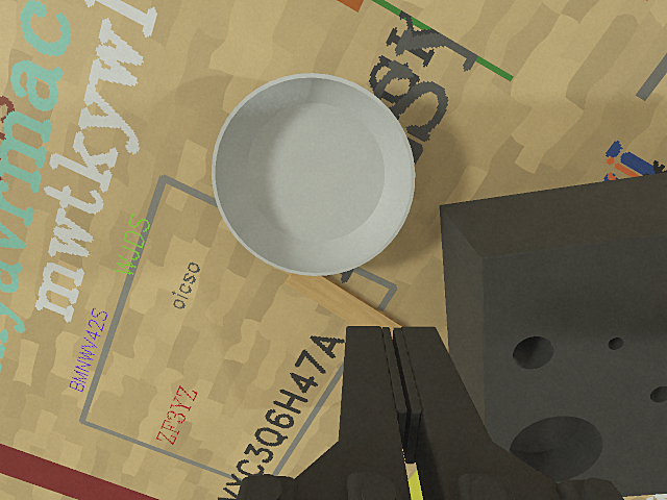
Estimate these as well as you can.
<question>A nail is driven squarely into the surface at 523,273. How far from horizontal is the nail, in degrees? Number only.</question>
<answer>90</answer>
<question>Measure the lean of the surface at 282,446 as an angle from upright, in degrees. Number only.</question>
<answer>90</answer>
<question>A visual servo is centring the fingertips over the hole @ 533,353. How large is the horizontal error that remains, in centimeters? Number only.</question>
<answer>7</answer>
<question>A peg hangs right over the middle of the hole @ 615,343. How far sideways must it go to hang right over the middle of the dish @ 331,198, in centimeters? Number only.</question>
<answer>12</answer>
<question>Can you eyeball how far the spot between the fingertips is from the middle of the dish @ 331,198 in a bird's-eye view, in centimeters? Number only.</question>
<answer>3</answer>
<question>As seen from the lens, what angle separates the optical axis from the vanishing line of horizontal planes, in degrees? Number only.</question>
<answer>68</answer>
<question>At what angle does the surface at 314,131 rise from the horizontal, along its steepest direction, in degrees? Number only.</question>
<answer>0</answer>
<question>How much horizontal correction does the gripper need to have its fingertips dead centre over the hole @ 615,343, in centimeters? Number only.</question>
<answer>9</answer>
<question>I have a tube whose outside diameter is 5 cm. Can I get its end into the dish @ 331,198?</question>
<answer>Yes</answer>
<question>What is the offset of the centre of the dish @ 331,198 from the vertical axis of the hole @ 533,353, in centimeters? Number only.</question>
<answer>10</answer>
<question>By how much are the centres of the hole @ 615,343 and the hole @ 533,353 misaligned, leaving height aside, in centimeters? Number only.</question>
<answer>3</answer>
